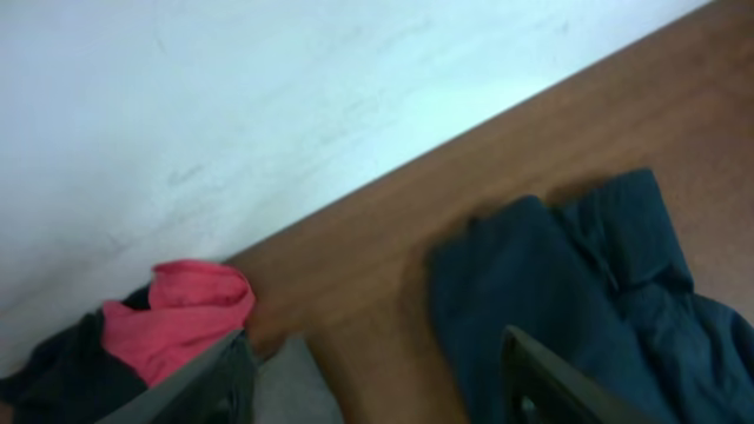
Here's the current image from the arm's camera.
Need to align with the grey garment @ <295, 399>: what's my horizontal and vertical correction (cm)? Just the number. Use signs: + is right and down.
[-8.5, 27.5]

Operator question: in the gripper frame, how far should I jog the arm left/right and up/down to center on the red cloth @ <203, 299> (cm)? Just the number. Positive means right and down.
[-21.7, 23.4]

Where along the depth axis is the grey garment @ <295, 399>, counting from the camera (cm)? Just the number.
39.4

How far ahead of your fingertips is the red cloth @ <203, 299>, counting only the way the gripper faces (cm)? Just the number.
30.7

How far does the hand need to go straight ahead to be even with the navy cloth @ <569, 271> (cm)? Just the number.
25.2

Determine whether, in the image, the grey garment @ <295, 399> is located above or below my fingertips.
Below.

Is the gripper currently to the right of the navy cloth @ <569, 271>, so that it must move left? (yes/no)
No.

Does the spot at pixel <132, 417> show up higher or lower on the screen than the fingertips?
Lower.

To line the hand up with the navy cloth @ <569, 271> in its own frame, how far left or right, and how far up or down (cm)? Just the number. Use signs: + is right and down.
[19.6, 15.2]

